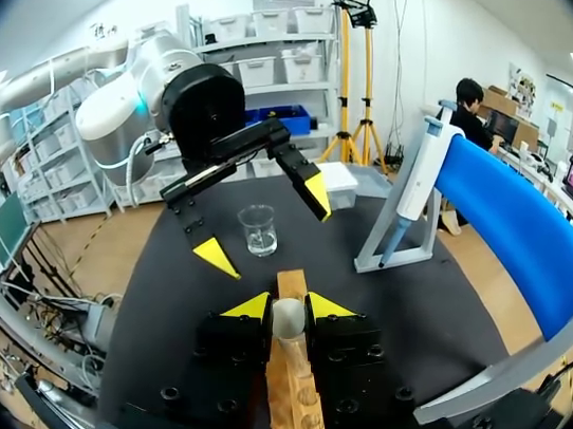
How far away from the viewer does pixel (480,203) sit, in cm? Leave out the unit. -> 14.9
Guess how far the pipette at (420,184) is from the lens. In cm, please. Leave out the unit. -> 21.1
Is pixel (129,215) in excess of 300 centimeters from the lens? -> no
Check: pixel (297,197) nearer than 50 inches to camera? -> yes
